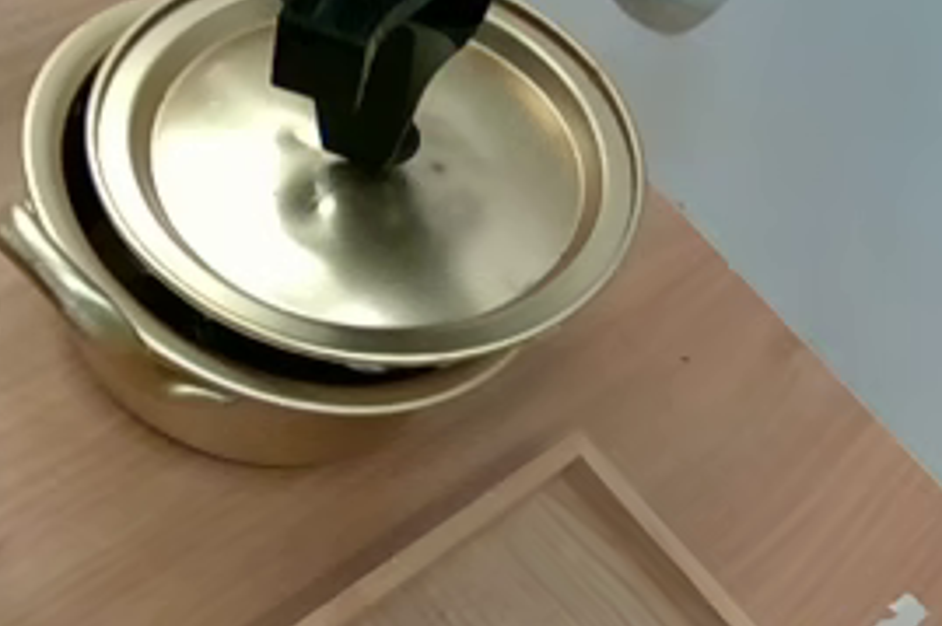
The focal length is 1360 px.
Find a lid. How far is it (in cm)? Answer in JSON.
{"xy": [439, 260], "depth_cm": 40.0}
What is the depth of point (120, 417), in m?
0.430
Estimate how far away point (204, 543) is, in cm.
41.9
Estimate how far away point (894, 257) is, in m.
0.529
